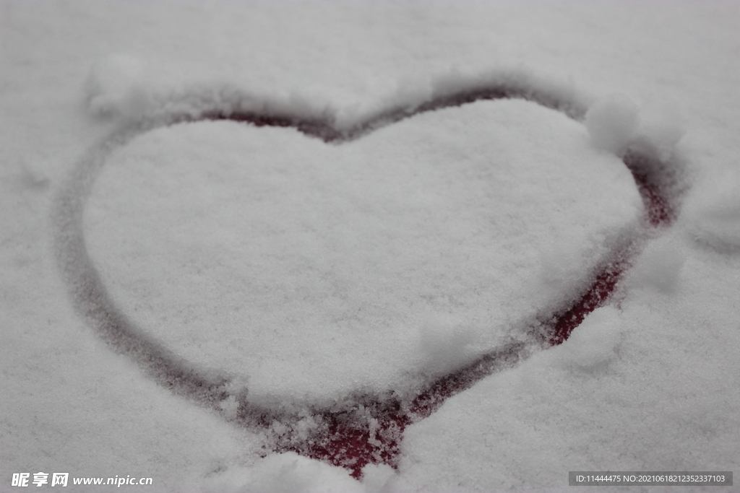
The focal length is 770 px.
How far off is the surface at (24, 271) from the heart outline groove at (353, 414)? Roughly is fine. 18 cm or so.
the heart outline groove at (353, 414) further than 80 cm from cam nope
What's the z-distance of the surface at (220, 277) from the camera? Roughly is fine. 38 cm.
In this picture, how far from the camera is the surface at (24, 271)? Roughly is fine. 39 cm, roughly.
Could you work out the distance between the surface at (624, 195) and the surface at (220, 277)? Roughly is fine. approx 21 cm
Can you tell how far the surface at (624, 195) is from the camera? Roughly is fine. Its depth is about 39 cm.
What's the camera's distance to the surface at (311, 375)? Roughly is fine. Estimated at 35 cm.
